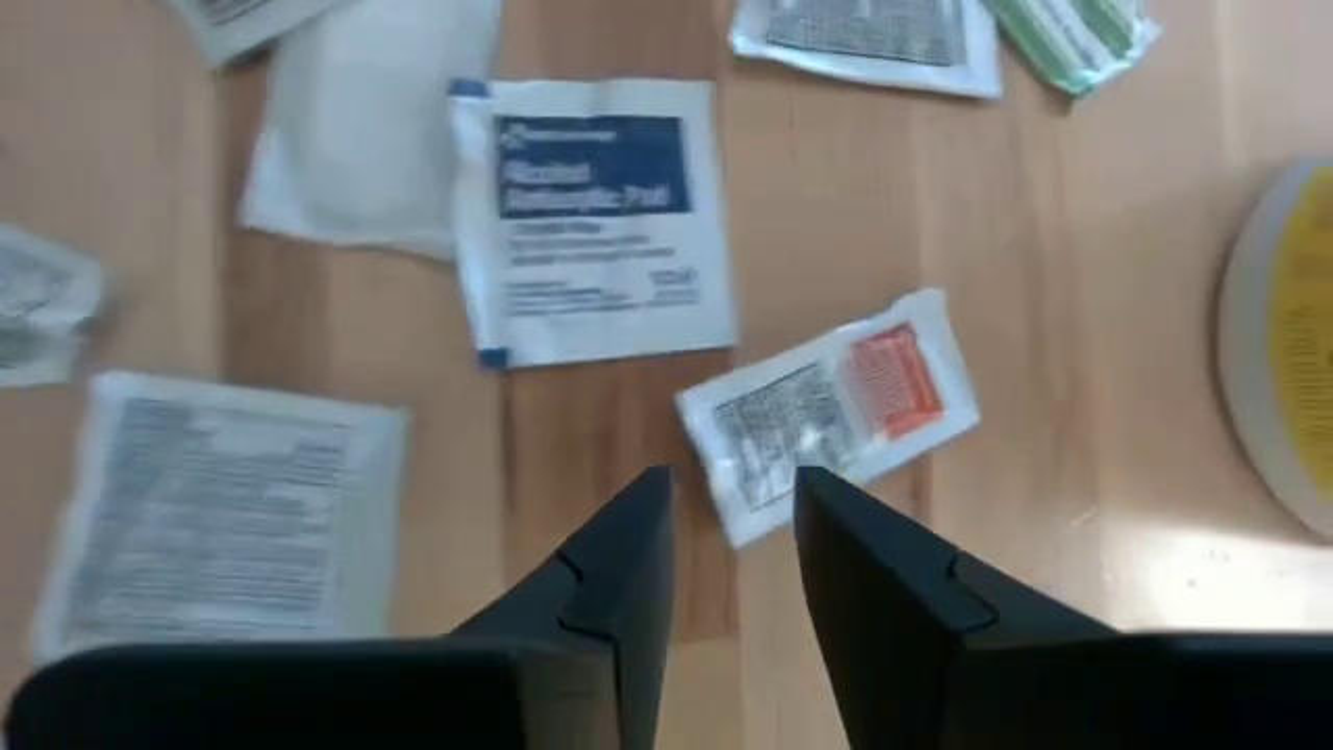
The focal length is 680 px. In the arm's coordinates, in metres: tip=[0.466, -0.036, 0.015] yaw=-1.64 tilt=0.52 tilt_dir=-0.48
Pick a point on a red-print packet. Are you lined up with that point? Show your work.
Red-print packet: at (859, 398)
Spot straight below the gripper: (708, 482)
Gap right in the picture ≈ 0.032 m
Gap up in the picture ≈ 0.017 m
Picture right, in the arm's axes = (cos(yaw), sin(yaw)) = (cos(-1.64), sin(-1.64)) = (-0.069, -0.998)
Picture up, in the arm's axes = (-sin(yaw), cos(yaw)) = (0.998, -0.069)
Move = gap right × picture right + gap up × picture up = 0.032 × (-0.069, -0.998) + 0.017 × (0.998, -0.069) = (0.015, -0.033) m
Target = tip + move = (0.466, -0.036) + (0.015, -0.033) = (0.481, -0.069) m
Distance to move = √(0.015² + (-0.033)²) = 0.036 m
Lined up (within 0.02 m)? 0.036 ≥ 0.02, so no
